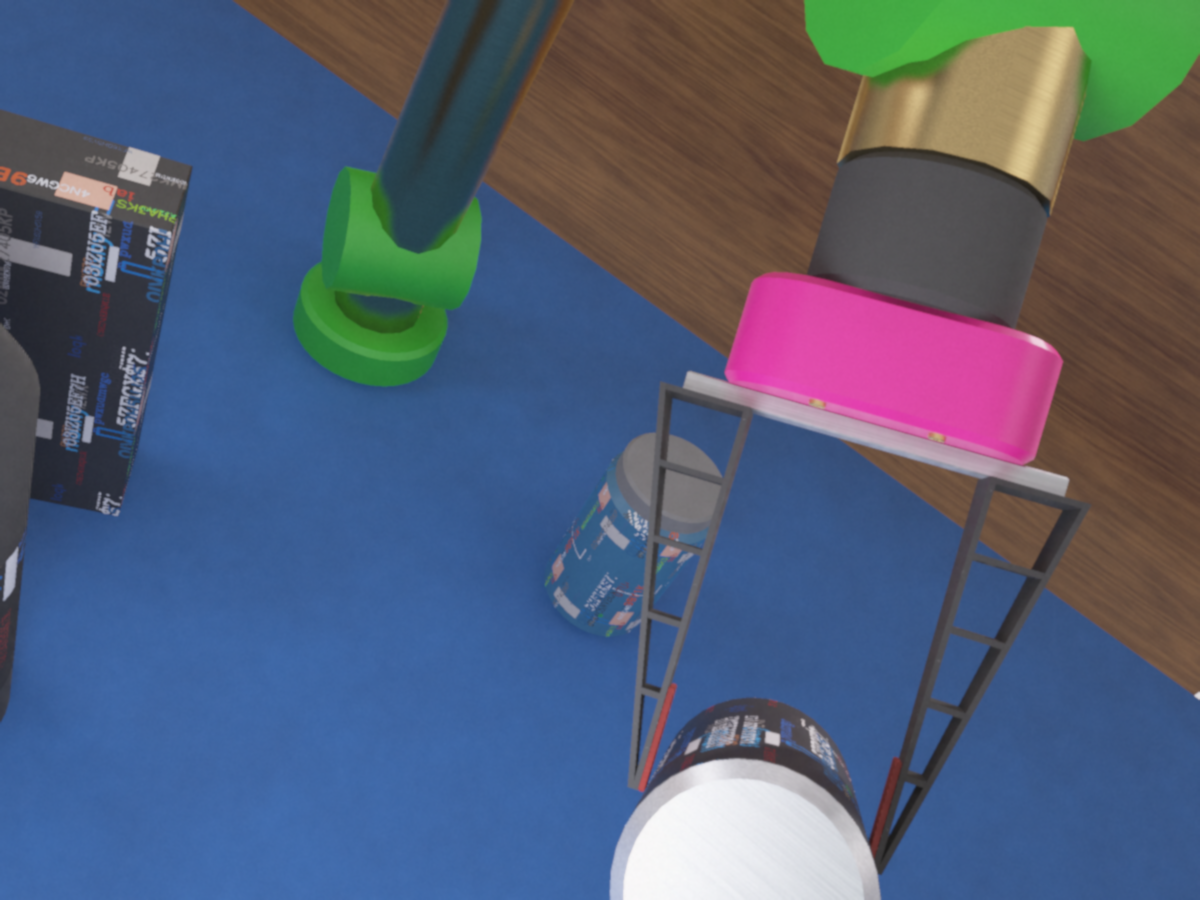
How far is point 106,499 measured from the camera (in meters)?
0.681

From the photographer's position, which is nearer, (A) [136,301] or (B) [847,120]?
(A) [136,301]

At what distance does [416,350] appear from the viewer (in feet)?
2.738

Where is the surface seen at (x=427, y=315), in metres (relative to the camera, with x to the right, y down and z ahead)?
(-0.128, -0.100, 0.863)

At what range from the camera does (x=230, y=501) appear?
0.732 meters

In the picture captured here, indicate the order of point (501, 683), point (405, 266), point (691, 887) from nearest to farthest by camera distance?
point (691, 887) < point (501, 683) < point (405, 266)

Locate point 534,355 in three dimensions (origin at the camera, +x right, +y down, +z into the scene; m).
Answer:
(-0.053, -0.076, 0.936)

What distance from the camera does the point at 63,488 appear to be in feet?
2.204

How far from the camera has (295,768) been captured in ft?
2.091

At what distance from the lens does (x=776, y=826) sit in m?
0.282

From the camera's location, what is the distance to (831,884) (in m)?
0.279

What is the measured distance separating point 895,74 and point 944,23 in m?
0.021

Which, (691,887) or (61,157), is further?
(61,157)

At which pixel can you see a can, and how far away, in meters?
(747, 814), 0.284 meters

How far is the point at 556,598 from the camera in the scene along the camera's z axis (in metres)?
0.769

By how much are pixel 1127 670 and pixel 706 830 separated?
81.5 cm

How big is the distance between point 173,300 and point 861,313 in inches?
24.62

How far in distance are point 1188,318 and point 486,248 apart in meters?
0.585
